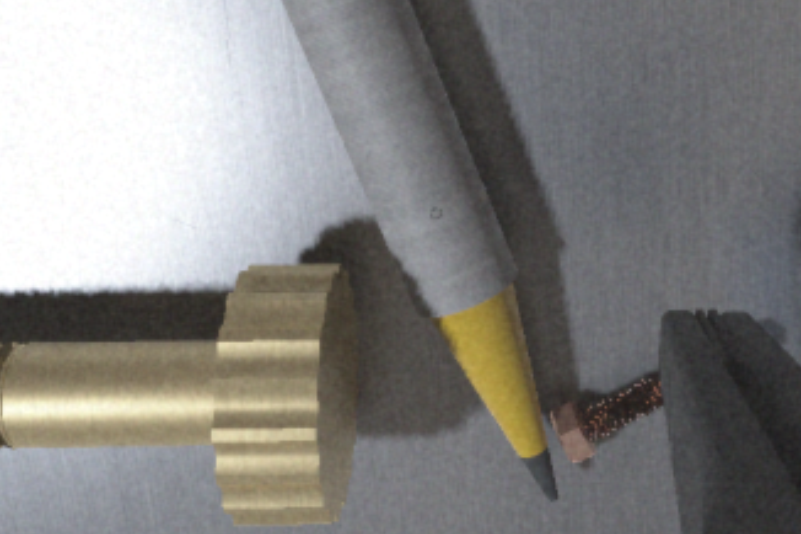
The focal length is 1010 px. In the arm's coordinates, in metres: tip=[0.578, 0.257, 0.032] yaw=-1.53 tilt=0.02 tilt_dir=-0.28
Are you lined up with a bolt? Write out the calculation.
Bolt: at (603, 419)
Going straight down, the gripper lands at: (663, 258)
Error right in the picture ~ -0.009 m
Error up in the picture ~ -0.026 m
Picture right, in the arm's axes = (cos(yaw), sin(yaw)) = (cos(-1.53), sin(-1.53)) = (0.041, -0.999)
Picture up, in the arm's axes = (-sin(yaw), cos(yaw)) = (0.999, 0.041)
Move = error right * picture right + error up * picture up = -0.009 * (0.041, -0.999) + (-0.026) * (0.999, 0.041) = (-0.026, 0.008) m
New position = tip + move = (0.578, 0.257) + (-0.026, 0.008) = (0.552, 0.265) m
Distance to move = sqrt((-0.026)**2 + 0.008**2) = 0.027 m
Lined up (within 0.02 m)? 0.027 >= 0.02, so no
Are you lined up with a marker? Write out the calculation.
Marker: at (357, 28)
Going straight down, the gripper lands at: (663, 258)
Error right in the picture ~ -0.048 m
Error up in the picture ~ 0.038 m
Picture right, in the arm's axes = (cos(yaw), sin(yaw)) = (cos(-1.53), sin(-1.53)) = (0.041, -0.999)
Picture up, in the arm's axes = (-sin(yaw), cos(yaw)) = (0.999, 0.041)
Move = error right * picture right + error up * picture up = -0.048 * (0.041, -0.999) + 0.038 * (0.999, 0.041) = (0.036, 0.050) m
New position = tip + move = (0.578, 0.257) + (0.036, 0.050) = (0.614, 0.307) m
Distance to move = sqrt(0.036**2 + 0.050**2) = 0.062 m
Lined up (within 0.02 m)? 0.062 >= 0.02, so no
